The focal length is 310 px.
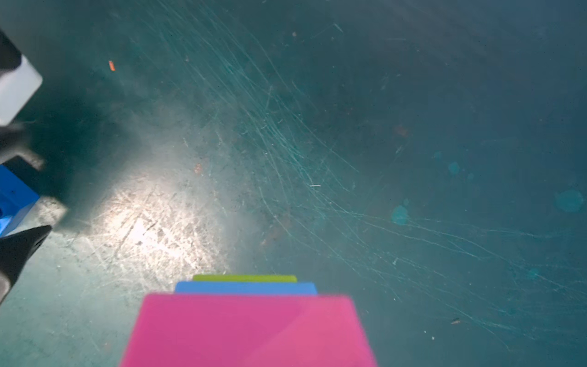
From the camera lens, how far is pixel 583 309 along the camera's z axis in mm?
283

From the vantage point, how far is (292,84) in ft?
0.646

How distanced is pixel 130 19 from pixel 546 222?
30.9 cm

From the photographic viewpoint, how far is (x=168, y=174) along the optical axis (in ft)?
0.636

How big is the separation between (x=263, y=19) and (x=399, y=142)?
0.116m

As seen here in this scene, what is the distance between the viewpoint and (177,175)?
195 mm

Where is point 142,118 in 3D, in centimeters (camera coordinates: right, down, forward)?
(-9.7, -3.9, 18.2)

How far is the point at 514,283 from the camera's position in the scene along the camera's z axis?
0.266 metres

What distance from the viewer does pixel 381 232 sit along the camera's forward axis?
23.5cm

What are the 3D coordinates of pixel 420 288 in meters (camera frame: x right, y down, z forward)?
(0.087, 0.070, 0.252)

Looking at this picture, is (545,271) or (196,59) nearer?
(196,59)

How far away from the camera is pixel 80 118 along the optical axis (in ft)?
0.568

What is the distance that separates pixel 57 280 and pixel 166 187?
10.2 centimetres

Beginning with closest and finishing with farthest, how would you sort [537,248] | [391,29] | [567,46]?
[391,29], [567,46], [537,248]

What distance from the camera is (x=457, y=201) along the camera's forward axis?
0.240 m

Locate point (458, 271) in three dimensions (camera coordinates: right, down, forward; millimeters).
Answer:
(114, 58, 255)

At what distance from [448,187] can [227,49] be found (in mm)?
172

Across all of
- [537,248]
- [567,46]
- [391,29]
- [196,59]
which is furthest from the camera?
[537,248]

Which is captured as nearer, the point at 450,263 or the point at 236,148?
the point at 236,148

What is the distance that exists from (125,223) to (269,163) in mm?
106

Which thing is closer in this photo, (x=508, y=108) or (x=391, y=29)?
(x=391, y=29)

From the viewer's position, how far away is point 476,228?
249 mm

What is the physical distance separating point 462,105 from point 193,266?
207mm
